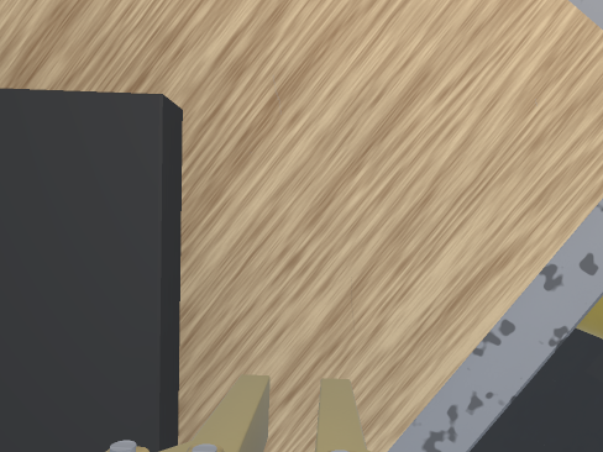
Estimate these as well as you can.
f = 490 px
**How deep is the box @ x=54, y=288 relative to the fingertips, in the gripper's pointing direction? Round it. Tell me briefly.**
Roughly 1 centimetre.

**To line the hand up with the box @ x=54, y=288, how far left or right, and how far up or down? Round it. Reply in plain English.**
Needs 8 centimetres to the left and 4 centimetres up to point at the box @ x=54, y=288.

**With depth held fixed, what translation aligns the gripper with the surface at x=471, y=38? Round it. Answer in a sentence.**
The move is 6 centimetres to the right and 12 centimetres up.

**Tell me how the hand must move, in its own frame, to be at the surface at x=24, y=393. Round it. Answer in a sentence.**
You'd move 9 centimetres to the left, 0 centimetres up and 1 centimetre forward.

